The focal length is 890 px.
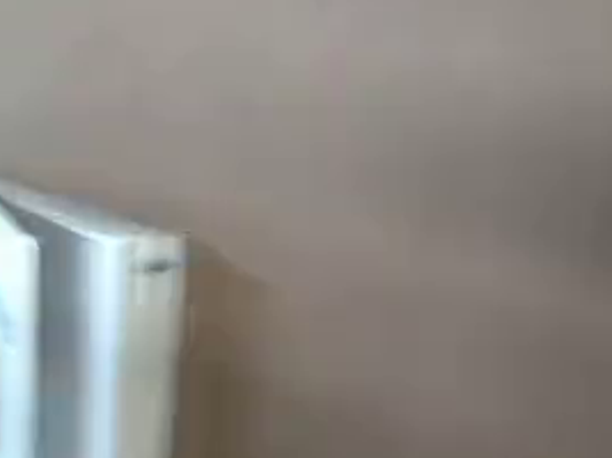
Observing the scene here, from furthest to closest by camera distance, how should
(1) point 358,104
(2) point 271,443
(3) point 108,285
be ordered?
(3) point 108,285, (2) point 271,443, (1) point 358,104

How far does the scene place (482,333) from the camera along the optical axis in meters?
0.254

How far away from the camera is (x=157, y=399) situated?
0.342 meters

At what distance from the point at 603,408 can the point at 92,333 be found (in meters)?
0.186

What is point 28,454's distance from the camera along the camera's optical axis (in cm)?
33.0

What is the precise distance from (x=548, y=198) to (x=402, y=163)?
0.048m

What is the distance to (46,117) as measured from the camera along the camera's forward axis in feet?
1.213

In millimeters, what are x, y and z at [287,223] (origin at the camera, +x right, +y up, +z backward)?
(-6, 1, -297)

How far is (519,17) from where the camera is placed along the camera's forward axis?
24.5 centimetres

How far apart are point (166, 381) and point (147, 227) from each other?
58mm

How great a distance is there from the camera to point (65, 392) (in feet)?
1.088

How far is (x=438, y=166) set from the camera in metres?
0.262

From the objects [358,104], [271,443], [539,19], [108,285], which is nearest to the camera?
[539,19]

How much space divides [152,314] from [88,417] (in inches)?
1.82

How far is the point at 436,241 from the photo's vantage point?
0.862ft

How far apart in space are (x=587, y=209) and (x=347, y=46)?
9.2cm

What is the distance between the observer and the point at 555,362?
240 mm

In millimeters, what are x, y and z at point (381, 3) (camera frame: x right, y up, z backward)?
(23, 66, -272)

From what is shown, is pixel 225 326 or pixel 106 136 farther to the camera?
pixel 106 136

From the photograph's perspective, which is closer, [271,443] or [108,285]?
[271,443]

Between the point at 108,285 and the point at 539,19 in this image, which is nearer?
the point at 539,19

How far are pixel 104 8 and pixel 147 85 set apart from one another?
3.6 cm

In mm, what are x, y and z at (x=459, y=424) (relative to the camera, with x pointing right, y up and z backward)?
(46, -59, -260)
